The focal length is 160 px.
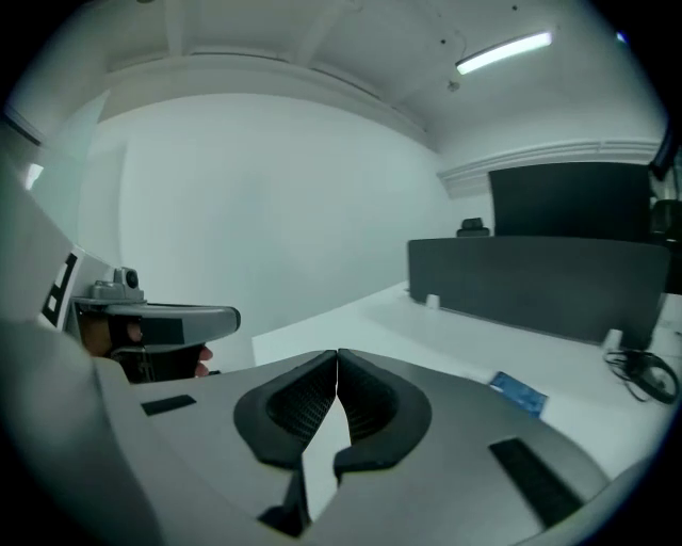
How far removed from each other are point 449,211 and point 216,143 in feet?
11.724

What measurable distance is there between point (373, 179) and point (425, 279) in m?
1.489

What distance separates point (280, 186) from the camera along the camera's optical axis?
3.721ft

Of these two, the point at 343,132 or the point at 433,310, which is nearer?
the point at 433,310

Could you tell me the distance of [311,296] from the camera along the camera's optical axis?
131.4cm

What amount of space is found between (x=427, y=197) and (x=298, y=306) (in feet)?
7.991

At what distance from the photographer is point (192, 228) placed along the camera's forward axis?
833 millimetres

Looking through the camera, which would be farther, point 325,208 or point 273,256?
point 325,208

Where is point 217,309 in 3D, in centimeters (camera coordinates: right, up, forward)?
(-9.7, -3.3, 10.9)

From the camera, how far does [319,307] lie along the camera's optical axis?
1.355 m

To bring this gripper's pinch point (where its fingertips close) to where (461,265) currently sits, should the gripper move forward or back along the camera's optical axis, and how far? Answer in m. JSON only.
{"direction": "forward", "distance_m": 0.314}

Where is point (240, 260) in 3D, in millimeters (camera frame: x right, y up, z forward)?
(-691, 58, 1018)

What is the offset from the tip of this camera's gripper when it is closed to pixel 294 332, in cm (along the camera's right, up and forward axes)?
(-14.9, -16.7, 42.3)

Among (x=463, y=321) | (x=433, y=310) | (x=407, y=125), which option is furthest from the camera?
(x=407, y=125)

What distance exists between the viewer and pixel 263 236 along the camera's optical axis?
1.096 meters

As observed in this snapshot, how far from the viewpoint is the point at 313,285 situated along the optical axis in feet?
4.331

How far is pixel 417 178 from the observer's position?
2091 mm

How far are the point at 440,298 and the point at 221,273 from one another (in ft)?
4.090

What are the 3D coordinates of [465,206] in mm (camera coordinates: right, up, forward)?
(2449, 1222, 2547)

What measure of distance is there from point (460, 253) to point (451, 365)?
0.317 meters

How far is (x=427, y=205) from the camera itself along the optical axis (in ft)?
7.307

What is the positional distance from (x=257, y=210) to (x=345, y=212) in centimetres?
76.9

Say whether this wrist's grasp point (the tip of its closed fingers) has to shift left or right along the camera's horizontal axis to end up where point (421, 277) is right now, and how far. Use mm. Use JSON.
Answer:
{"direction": "right", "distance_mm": 310}

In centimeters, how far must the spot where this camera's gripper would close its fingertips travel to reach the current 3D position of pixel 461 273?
50.0

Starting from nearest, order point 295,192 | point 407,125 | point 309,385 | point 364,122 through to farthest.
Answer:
point 309,385, point 295,192, point 364,122, point 407,125

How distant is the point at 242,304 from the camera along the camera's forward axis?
1037 mm

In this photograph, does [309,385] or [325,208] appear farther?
[325,208]
